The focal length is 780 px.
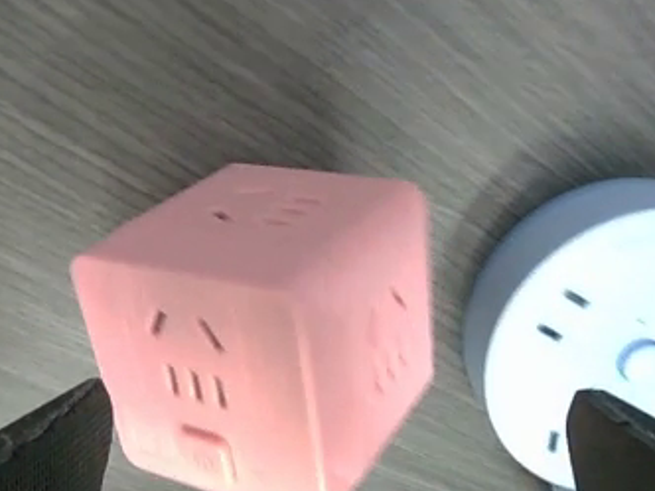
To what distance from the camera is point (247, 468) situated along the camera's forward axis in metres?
0.165

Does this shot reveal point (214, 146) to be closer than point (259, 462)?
No

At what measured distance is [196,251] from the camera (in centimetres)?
15.9

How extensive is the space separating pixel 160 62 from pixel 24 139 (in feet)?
0.127

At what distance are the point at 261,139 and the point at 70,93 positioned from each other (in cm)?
4.9

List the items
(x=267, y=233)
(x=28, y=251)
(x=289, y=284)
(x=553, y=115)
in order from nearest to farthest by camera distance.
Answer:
(x=289, y=284), (x=267, y=233), (x=28, y=251), (x=553, y=115)

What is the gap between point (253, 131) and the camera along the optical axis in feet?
0.688

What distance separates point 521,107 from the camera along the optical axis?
225 mm

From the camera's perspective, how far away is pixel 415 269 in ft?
0.595

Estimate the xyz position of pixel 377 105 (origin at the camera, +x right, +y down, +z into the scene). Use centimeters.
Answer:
(1.4, -3.8, 21.5)

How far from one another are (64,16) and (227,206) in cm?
6.0

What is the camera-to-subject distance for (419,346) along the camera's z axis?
7.41 inches

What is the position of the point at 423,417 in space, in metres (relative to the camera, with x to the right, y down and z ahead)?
(0.033, 0.059, 0.261)

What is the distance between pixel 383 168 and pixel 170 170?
0.059 meters

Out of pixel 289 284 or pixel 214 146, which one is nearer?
pixel 289 284

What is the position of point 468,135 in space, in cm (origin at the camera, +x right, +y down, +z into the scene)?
(4.1, -3.1, 22.5)

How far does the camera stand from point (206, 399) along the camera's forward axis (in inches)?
6.32

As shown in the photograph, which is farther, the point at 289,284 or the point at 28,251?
the point at 28,251

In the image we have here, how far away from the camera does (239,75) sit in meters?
0.203

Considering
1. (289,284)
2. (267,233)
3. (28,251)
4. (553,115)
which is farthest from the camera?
(553,115)

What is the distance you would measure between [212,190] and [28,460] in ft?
0.299

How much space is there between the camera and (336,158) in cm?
21.8

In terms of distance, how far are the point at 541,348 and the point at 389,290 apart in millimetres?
76
